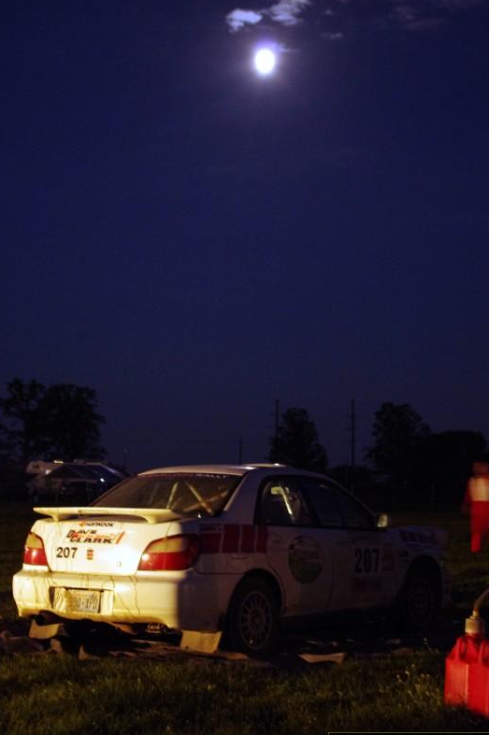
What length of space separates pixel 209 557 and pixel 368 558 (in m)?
2.23

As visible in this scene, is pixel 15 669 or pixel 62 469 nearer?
pixel 15 669

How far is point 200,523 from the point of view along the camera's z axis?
861cm

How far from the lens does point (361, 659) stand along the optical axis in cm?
820

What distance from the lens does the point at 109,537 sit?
8.73m

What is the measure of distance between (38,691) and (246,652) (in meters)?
2.16

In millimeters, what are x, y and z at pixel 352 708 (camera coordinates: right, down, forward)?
(607, 1924, 6582)

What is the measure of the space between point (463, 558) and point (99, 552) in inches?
443

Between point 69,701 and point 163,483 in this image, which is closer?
point 69,701

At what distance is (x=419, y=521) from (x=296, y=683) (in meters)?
26.5

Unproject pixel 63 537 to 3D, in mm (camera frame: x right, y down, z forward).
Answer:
(-1412, 1322, 9074)

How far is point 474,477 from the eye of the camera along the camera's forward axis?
17.9 m

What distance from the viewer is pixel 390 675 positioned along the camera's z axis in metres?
7.60

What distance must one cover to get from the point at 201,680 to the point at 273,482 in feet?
8.54

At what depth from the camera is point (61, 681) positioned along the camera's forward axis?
7.31m

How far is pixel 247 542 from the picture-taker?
8927 mm

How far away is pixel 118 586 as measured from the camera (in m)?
8.54

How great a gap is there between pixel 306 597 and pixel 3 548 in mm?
11659

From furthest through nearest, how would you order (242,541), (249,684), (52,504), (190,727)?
1. (52,504)
2. (242,541)
3. (249,684)
4. (190,727)

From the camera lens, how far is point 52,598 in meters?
8.95

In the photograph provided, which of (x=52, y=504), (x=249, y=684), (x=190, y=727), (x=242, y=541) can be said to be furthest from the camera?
(x=52, y=504)

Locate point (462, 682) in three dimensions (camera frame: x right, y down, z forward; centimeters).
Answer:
(120, 174, 645)

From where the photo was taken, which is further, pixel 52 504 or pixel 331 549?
pixel 52 504
